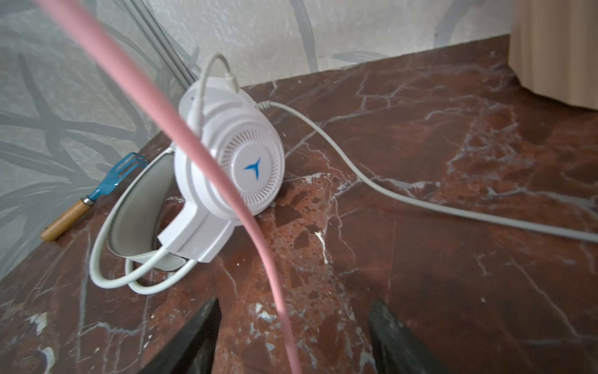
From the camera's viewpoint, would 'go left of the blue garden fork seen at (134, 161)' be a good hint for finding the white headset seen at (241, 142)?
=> No
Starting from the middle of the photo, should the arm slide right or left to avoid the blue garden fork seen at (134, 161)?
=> Right
